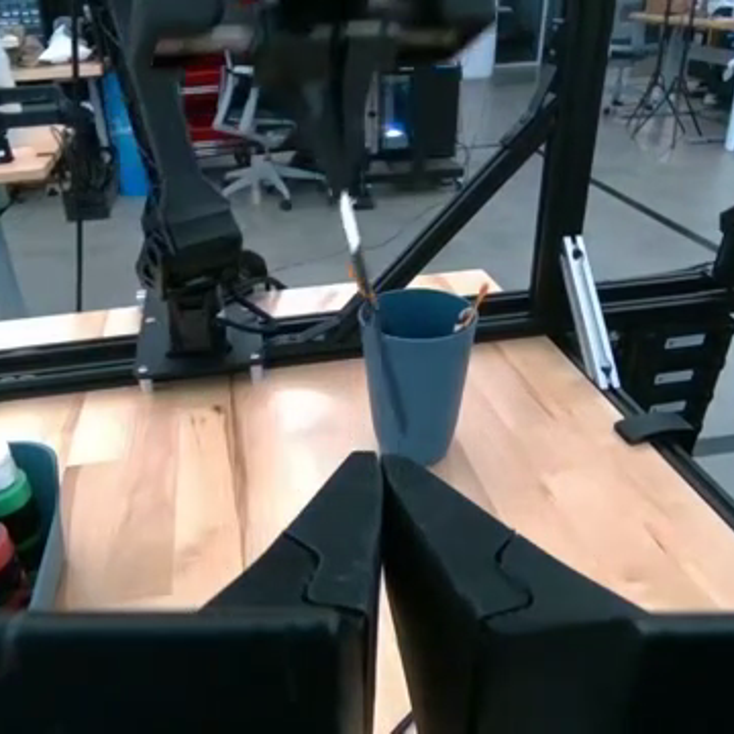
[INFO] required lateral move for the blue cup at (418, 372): right
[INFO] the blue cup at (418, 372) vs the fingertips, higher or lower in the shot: higher
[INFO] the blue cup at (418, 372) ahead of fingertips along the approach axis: 34.0 centimetres
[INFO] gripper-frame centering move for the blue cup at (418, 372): right: 5.7 centimetres, down: 10.3 centimetres
